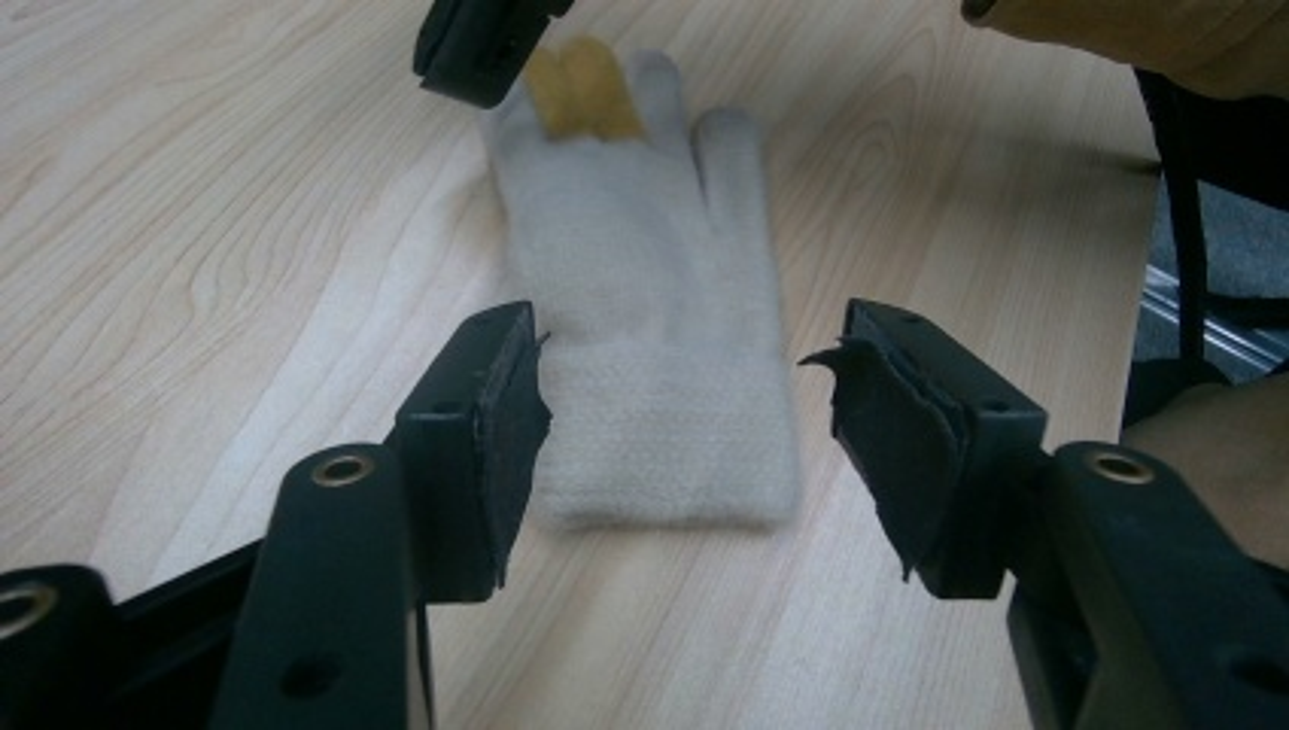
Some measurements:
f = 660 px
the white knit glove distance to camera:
0.229 meters.
